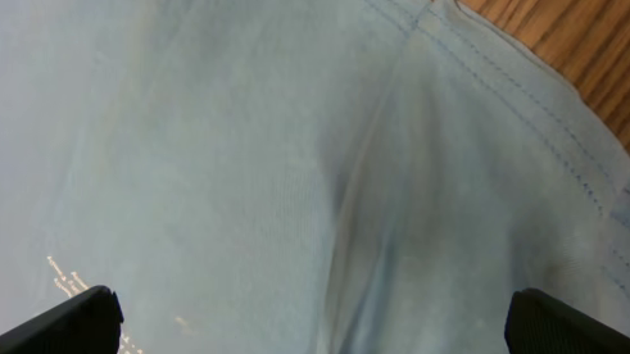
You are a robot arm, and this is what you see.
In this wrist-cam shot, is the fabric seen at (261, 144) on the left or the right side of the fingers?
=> left
